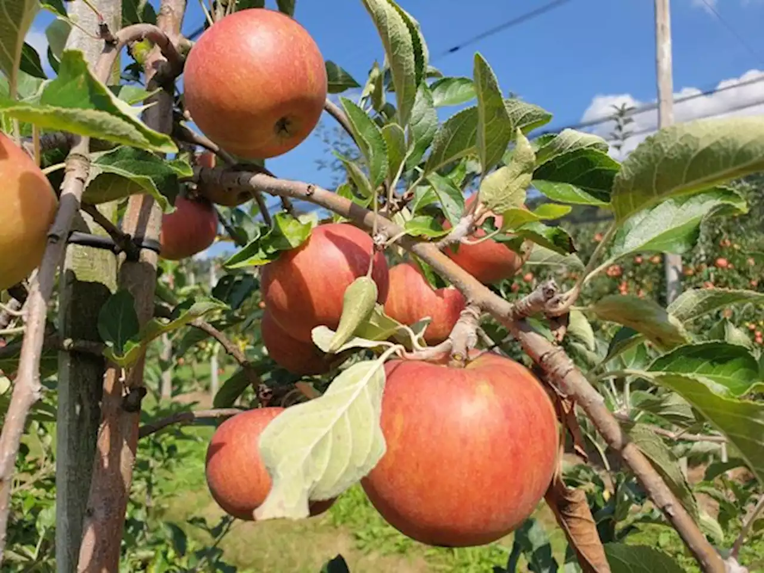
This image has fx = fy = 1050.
> I'm curious how wide the green leaf at column 324, row 442 is.
37 millimeters.
> What would you say the width of the red apple at column 463, row 449 is?
78 millimeters.
> The green leaf at column 324, row 442 — depth?
380 millimeters.
